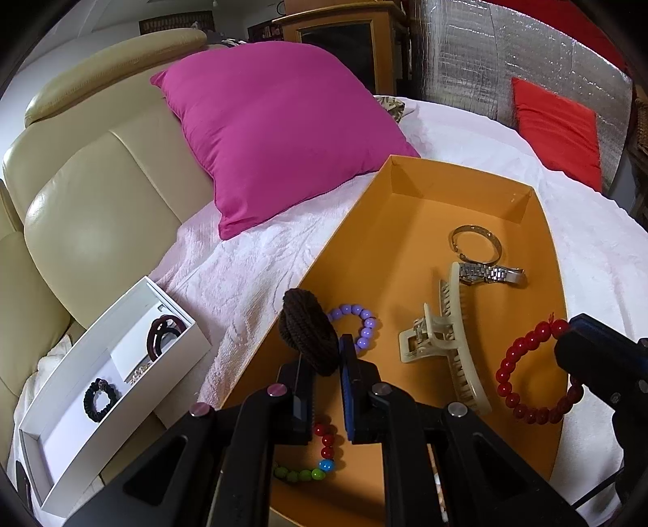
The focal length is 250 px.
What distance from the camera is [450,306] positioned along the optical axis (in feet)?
0.57

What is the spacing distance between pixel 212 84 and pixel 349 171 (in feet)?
0.83

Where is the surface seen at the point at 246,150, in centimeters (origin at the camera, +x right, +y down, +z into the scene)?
(-9.7, -16.0, 27.2)

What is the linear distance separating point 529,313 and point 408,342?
0.14 metres

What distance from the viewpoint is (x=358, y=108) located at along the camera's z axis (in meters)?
0.35

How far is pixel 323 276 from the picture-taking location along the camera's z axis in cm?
20.2

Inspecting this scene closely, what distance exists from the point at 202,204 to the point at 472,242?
37.9 cm

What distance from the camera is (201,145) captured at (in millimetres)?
275

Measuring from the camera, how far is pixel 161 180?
29.6 cm

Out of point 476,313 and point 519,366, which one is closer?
point 519,366

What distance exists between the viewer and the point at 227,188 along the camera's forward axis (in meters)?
0.29

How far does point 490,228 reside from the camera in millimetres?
261

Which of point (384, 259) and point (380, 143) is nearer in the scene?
point (384, 259)

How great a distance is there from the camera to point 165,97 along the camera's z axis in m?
0.30

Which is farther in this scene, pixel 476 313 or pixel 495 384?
pixel 476 313

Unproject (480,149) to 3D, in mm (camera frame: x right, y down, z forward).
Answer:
(363, -297, 434)

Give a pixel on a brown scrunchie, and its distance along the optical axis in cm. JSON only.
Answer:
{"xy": [310, 330], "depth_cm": 9.2}

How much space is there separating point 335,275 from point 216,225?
0.696 ft
